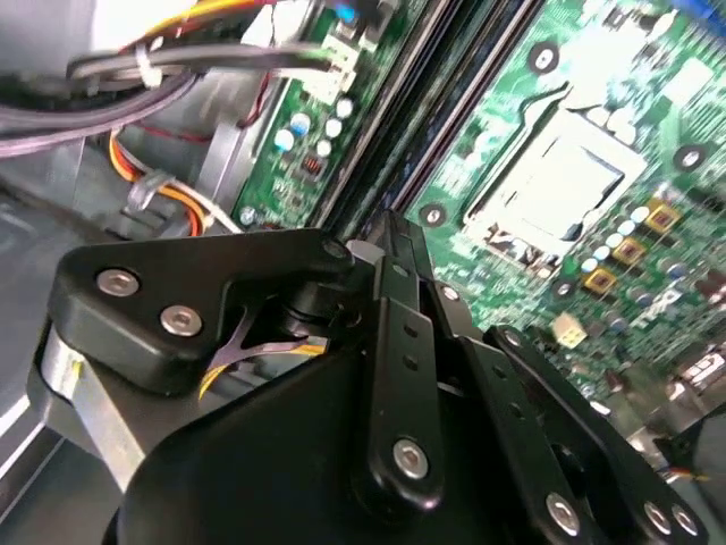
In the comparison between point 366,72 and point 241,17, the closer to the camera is point 241,17.
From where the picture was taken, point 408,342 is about 3.6 inches away.
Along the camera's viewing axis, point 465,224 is 8.1 inches out.
